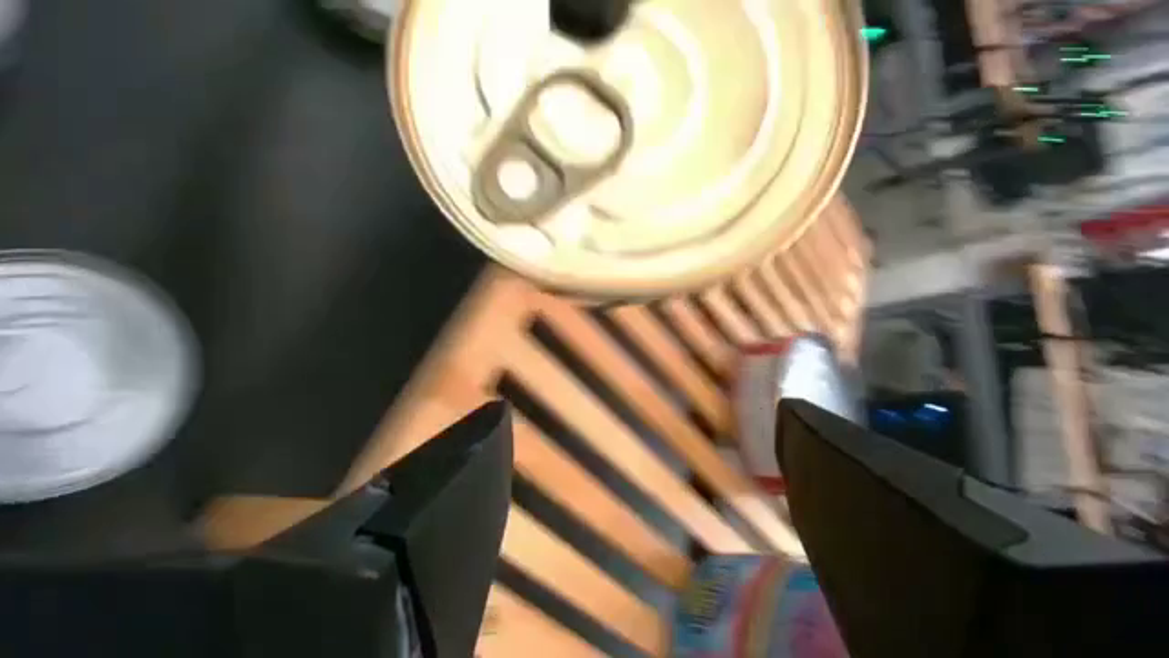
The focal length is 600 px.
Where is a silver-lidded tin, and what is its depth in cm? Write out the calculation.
Pixel: (99, 364)
Edges: (99, 260), (99, 483)
Apparent size = 483 - 260 = 223 px
True size ~ 8.2 cm
Depth = focal length * true size / apparent size = 600 * 8.2 / 223 = 22.1 cm
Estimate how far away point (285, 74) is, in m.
0.35
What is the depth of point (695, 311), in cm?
30.5
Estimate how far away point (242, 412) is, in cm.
30.0
